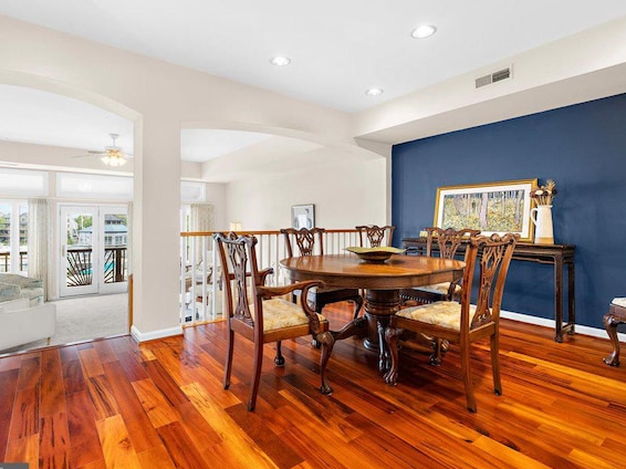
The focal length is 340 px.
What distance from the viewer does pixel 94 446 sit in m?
1.63

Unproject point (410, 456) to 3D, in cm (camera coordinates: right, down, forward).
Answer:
(45, 104, 163)

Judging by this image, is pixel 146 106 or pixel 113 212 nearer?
pixel 146 106

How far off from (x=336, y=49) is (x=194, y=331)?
3.02m

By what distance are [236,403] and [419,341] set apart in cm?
177

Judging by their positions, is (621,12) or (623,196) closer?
(621,12)

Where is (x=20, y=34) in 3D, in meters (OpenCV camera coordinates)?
(-2.22, -1.51, 2.40)

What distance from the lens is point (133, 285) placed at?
335cm

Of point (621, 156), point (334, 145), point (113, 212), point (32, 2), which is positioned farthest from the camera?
point (113, 212)

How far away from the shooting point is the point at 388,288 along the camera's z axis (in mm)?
2105

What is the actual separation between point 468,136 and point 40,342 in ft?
21.6

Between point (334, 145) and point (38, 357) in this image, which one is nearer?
point (38, 357)

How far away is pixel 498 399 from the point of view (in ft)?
7.09

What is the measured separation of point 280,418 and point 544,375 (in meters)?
1.94

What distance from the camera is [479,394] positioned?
2228 mm

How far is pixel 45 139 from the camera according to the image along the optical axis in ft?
19.2

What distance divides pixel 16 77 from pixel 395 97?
3.72 metres

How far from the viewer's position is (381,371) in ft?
8.20

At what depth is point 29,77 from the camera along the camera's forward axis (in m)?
2.49

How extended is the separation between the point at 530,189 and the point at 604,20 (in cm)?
163

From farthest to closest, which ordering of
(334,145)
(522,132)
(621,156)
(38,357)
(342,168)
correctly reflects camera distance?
(342,168) → (334,145) → (522,132) → (621,156) → (38,357)

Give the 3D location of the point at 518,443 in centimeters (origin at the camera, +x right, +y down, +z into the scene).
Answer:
(101, 103, 175)

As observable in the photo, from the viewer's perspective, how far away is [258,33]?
2704 millimetres
